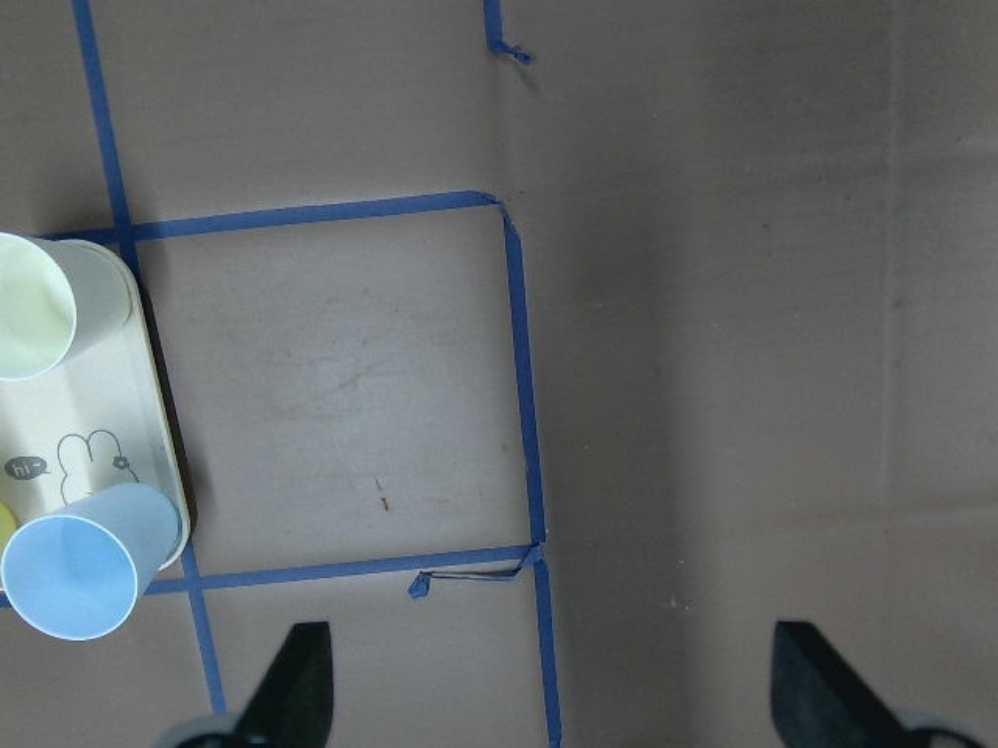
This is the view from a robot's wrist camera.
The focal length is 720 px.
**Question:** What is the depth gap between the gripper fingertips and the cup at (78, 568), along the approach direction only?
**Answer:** 0.284m

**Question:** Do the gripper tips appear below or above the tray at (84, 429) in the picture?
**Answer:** Below

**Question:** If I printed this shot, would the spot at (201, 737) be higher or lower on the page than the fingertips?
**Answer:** Lower

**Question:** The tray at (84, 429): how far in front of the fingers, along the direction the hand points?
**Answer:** 0.313m

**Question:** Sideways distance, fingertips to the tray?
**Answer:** Left by 0.290m

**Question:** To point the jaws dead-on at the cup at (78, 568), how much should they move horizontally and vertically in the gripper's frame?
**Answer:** Left by 0.282m, then down by 0.096m

